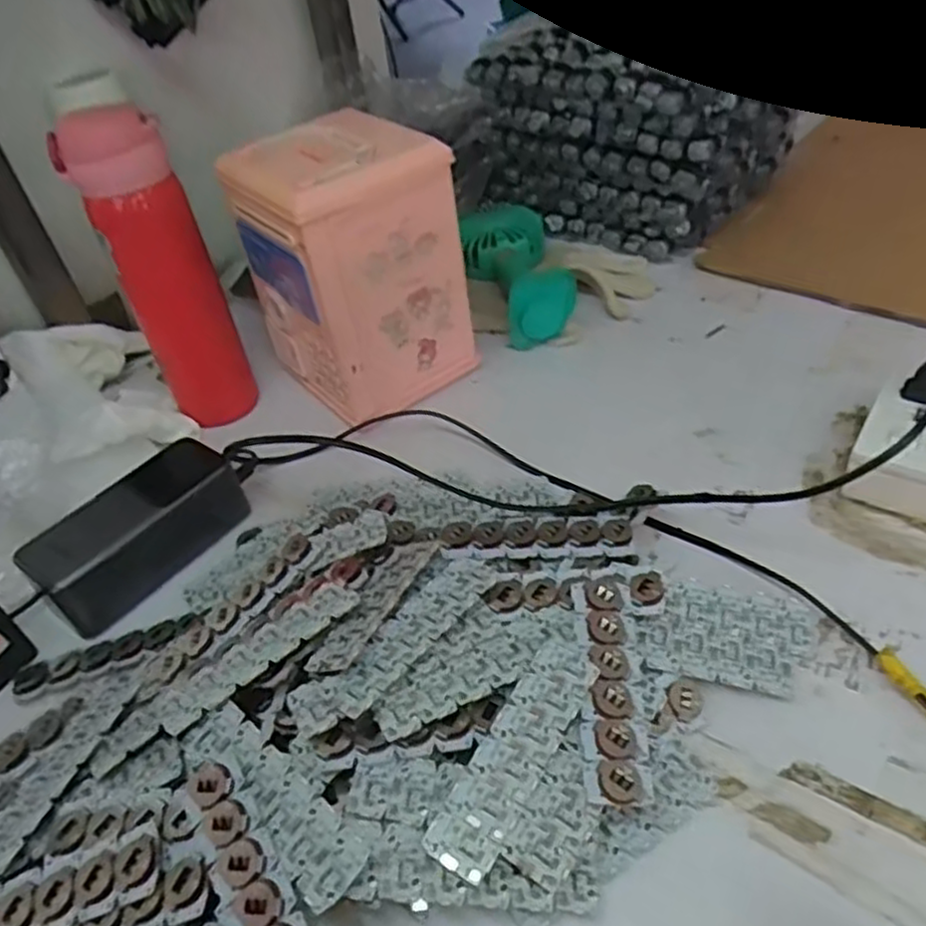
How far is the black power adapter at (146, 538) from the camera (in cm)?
47.9
